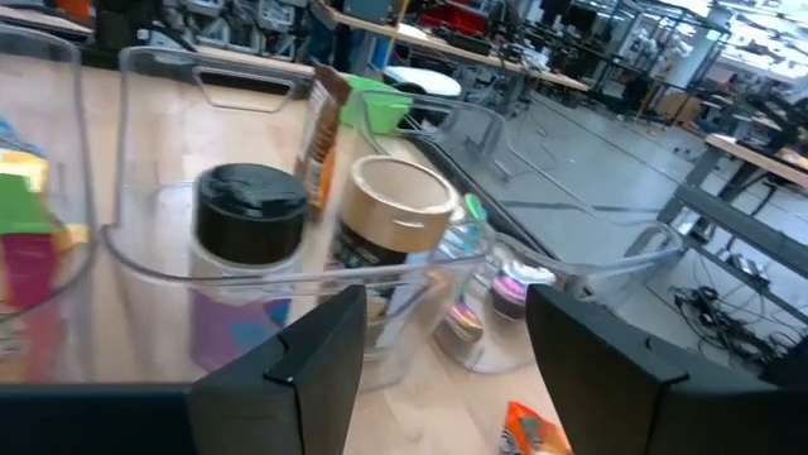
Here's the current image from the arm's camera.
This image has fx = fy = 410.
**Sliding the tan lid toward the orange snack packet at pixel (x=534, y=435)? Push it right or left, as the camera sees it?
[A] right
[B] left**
A

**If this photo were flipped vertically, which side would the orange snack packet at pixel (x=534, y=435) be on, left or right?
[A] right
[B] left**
A

